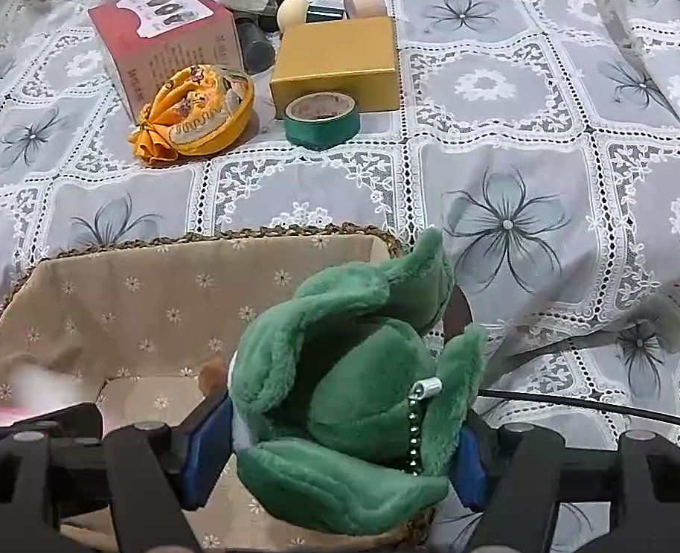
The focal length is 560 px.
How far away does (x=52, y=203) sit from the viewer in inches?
13.79

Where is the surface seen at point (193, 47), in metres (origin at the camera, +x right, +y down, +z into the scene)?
(-0.109, -0.171, 0.383)

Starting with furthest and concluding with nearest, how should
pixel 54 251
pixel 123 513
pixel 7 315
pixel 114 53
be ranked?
pixel 114 53, pixel 54 251, pixel 7 315, pixel 123 513

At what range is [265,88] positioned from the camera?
0.410m

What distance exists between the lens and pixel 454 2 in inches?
18.51

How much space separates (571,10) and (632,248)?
278mm

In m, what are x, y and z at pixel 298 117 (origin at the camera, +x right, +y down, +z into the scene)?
(-0.025, -0.098, 0.336)

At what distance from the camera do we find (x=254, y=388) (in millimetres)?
126

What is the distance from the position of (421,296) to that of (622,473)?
2.74 inches

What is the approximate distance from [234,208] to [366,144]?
89mm

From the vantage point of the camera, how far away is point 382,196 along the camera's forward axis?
316mm

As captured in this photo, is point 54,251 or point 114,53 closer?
point 54,251

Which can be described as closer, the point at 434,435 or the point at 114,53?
the point at 434,435

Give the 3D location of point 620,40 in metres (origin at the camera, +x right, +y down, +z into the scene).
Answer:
(0.242, -0.202, 0.405)

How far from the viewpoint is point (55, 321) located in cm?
32.0

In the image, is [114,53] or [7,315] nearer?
[7,315]

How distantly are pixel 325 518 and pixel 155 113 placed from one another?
30.7 centimetres

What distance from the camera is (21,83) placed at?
1.544 feet

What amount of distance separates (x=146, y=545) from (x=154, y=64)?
0.383 metres

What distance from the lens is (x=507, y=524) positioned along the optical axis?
0.229 feet

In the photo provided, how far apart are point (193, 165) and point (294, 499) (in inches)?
10.75

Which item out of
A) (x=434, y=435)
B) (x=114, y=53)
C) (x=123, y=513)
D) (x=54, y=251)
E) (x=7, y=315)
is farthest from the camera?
(x=114, y=53)

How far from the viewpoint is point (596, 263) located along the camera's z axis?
28.5 cm
